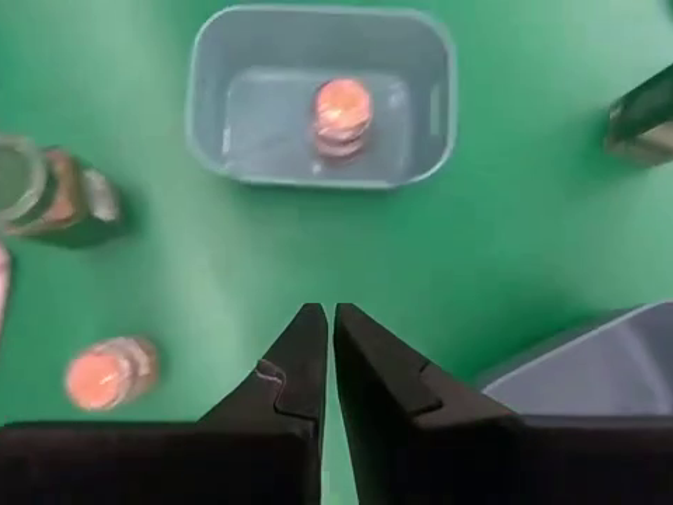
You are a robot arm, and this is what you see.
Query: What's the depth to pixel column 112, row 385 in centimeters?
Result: 24.2 cm.
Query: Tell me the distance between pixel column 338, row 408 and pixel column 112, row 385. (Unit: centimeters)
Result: 14.6 cm.
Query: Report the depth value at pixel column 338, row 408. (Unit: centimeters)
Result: 31.0 cm.
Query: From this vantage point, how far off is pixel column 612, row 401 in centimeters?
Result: 31.6 cm.
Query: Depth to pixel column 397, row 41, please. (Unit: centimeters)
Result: 29.6 cm.
